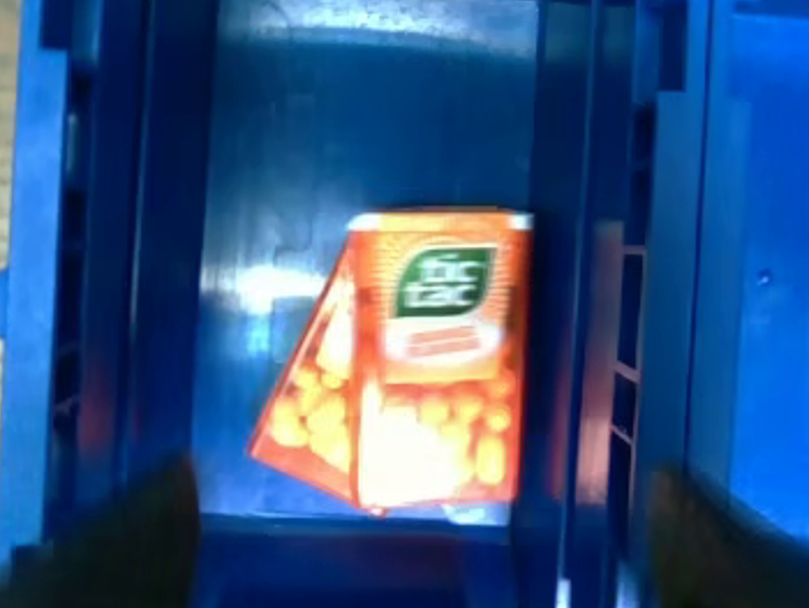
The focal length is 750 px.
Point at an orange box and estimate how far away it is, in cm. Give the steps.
Location: (412, 361)
Edge pixels: (384, 510), (397, 212)
Apparent size = √((397 - 384)² + (510 - 212)²) = 298 px
Physical size ≈ 6.0 cm
Distance = focal length · physical size / apparent size = 750 · 6.0 / 298 = 15.1 cm
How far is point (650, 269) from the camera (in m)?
0.11
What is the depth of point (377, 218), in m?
0.15
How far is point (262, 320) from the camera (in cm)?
18.3
